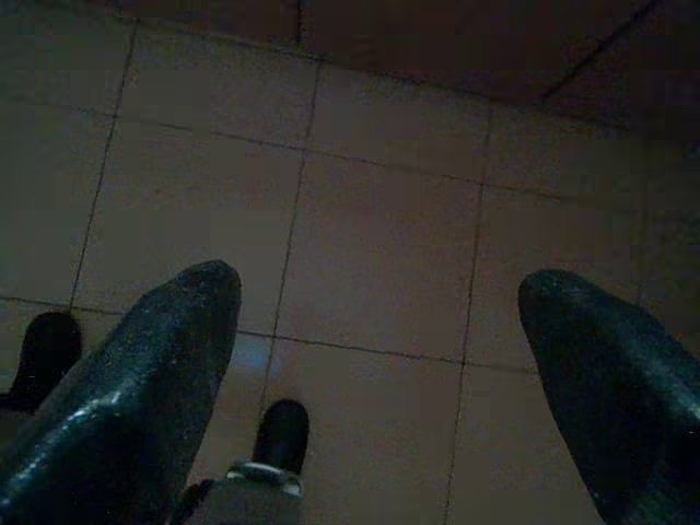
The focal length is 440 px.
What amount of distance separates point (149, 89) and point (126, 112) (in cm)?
5.1

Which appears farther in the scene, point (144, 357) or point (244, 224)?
point (244, 224)

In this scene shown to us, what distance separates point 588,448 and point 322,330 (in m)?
0.623

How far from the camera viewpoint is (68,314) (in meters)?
0.648

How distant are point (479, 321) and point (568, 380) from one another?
66.3cm

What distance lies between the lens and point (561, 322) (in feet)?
0.271

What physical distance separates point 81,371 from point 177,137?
0.702 metres

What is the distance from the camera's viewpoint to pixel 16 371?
62.9 cm

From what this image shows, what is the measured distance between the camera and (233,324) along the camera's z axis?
9.2 centimetres

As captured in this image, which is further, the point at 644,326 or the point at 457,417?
the point at 457,417

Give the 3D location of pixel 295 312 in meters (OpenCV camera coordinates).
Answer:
(-0.084, 0.085, 0.683)

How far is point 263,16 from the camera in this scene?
0.617 meters

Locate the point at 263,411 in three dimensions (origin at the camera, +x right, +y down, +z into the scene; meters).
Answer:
(-0.132, 0.233, 0.665)

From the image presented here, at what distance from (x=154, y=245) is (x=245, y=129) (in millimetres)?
229

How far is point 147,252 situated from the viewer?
667 millimetres

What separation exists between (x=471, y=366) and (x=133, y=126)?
0.651 meters

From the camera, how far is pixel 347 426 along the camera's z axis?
67.4 centimetres

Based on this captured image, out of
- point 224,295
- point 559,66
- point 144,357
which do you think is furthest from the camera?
point 559,66

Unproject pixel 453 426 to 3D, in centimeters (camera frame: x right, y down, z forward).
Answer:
(16.1, 26.4, 69.1)

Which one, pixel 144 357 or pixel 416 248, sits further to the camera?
pixel 416 248

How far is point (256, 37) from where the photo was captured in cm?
68.1

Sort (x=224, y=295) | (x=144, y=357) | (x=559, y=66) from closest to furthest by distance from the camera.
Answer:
(x=144, y=357), (x=224, y=295), (x=559, y=66)

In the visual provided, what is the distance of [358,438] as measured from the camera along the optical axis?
673 mm
